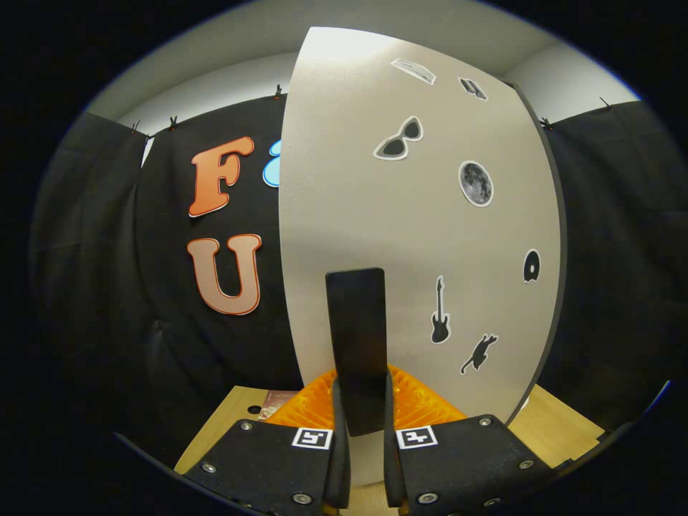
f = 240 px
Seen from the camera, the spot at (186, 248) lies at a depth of 72.8 cm.
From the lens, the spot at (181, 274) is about 74.2 cm away.
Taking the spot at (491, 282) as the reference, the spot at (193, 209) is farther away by 54.4 cm.
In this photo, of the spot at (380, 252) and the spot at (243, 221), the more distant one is the spot at (243, 221).
